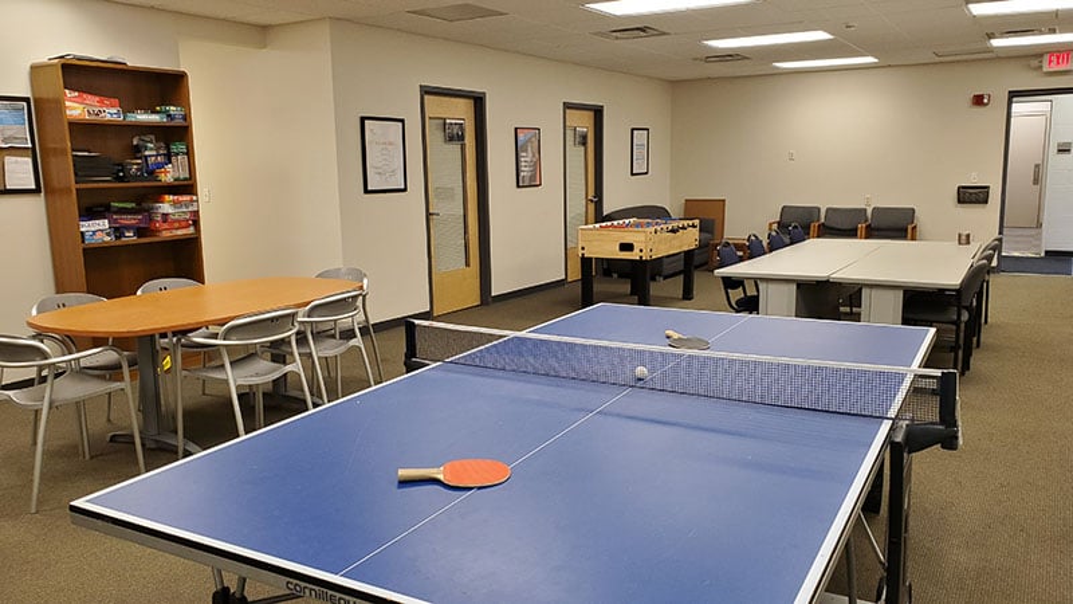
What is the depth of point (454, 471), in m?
1.814
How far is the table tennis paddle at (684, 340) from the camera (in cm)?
302.9
